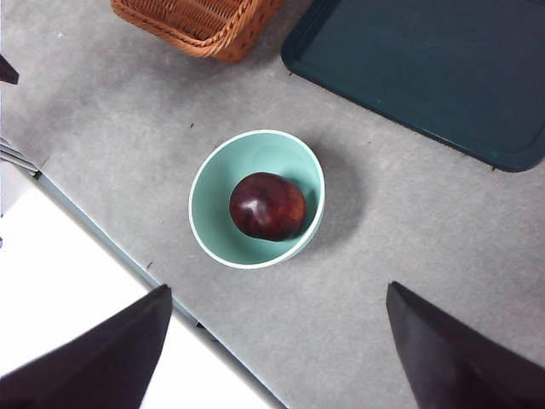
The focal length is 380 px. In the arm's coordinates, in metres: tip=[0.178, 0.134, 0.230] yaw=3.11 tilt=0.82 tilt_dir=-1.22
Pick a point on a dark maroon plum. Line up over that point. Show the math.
Dark maroon plum: at (267, 206)
Where the gripper would land: (374, 331)
Error right in the picture ≈ -0.068 m
Error up in the picture ≈ 0.092 m
Picture right, in the arm's axes = (cos(yaw), sin(yaw)) = (cos(3.11), sin(3.11)) = (-1.000, 0.032)
Picture up, in the arm's axes = (-sin(yaw), cos(yaw)) = (-0.032, -1.000)
Move = error right × picture right + error up × picture up = -0.068 × (-1.000, 0.032) + 0.092 × (-0.032, -1.000) = (0.065, -0.094) m
New position = tip + move = (0.178, 0.134) + (0.065, -0.094) = (0.243, 0.040) m
Distance to move = √(0.065² + (-0.094)²) = 0.114 m
Lined up before the move (within 0.02 m)? 0.114 ≥ 0.02, so no
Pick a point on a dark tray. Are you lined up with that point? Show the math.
Dark tray: at (453, 70)
Where the gripper would land: (374, 331)
Error right in the picture ≈ 0.088 m
Error up in the picture ≈ 0.220 m
Picture right, in the arm's axes = (cos(yaw), sin(yaw)) = (cos(3.11), sin(3.11)) = (-1.000, 0.032)
Picture up, in the arm's axes = (-sin(yaw), cos(yaw)) = (-0.032, -1.000)
Move = error right × picture right + error up × picture up = 0.088 × (-1.000, 0.032) + 0.220 × (-0.032, -1.000) = (-0.095, -0.217) m
New position = tip + move = (0.178, 0.134) + (-0.095, -0.217) = (0.083, -0.083) m
Distance to move = √((-0.095)² + (-0.217)²) = 0.237 m
Lined up (within 0.02 m)? 0.237 ≥ 0.02, so no
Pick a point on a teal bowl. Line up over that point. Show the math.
Teal bowl: at (277, 152)
Where the gripper would land: (374, 331)
Error right in the picture ≈ -0.070 m
Error up in the picture ≈ 0.153 m
Picture right, in the arm's axes = (cos(yaw), sin(yaw)) = (cos(3.11), sin(3.11)) = (-1.000, 0.032)
Picture up, in the arm's axes = (-sin(yaw), cos(yaw)) = (-0.032, -1.000)
Move = error right × picture right + error up × picture up = -0.070 × (-1.000, 0.032) + 0.153 × (-0.032, -1.000) = (0.065, -0.155) m
New position = tip + move = (0.178, 0.134) + (0.065, -0.155) = (0.243, -0.021) m
Distance to move = √(0.065² + (-0.155)²) = 0.168 m
Lined up before the move (within 0.02 m)? 0.168 ≥ 0.02, so no
